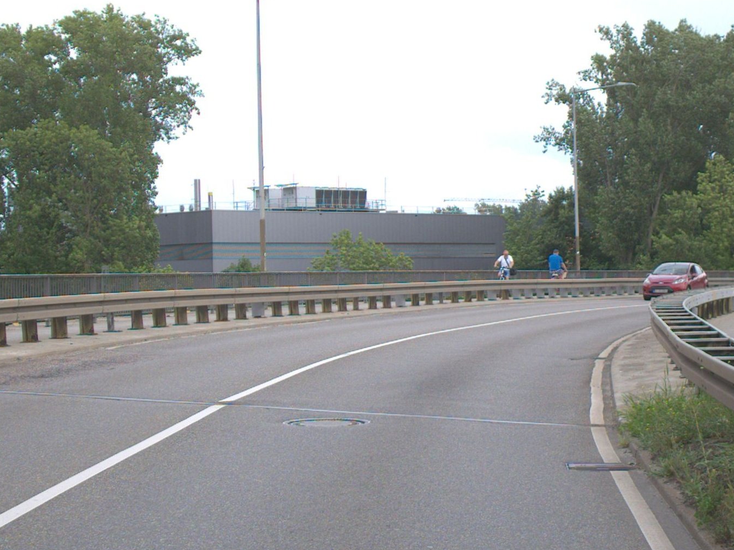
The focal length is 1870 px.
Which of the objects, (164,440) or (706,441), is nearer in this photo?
(706,441)

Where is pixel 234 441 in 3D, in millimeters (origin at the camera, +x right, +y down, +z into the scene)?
(-1048, 1314, 14829)

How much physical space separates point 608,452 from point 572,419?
2.68 metres

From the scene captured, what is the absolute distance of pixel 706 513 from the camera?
418 inches

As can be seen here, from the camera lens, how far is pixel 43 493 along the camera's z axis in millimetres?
11632

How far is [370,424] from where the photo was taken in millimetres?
16551

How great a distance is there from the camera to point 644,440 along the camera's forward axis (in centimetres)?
1476

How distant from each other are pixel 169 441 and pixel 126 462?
147cm

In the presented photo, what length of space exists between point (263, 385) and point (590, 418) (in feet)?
13.9

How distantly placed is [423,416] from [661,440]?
145 inches

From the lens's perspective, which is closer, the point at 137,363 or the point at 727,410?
the point at 727,410

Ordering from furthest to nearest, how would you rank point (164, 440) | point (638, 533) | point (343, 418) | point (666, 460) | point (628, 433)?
point (343, 418), point (628, 433), point (164, 440), point (666, 460), point (638, 533)

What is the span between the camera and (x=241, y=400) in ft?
60.4

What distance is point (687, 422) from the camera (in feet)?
43.4

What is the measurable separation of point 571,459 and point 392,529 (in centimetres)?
375

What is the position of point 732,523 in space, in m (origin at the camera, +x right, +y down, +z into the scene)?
(1.94, 1.31, 9.94)

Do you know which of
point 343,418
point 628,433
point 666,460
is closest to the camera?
point 666,460

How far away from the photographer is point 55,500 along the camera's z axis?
11.3 meters

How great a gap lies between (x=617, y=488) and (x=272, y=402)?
21.4 ft

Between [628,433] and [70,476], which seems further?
[628,433]

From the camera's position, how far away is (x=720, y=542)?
9.50m

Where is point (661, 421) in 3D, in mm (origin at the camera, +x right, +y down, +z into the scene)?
(2225, 1102, 14163)

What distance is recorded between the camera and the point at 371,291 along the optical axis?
47.9 meters
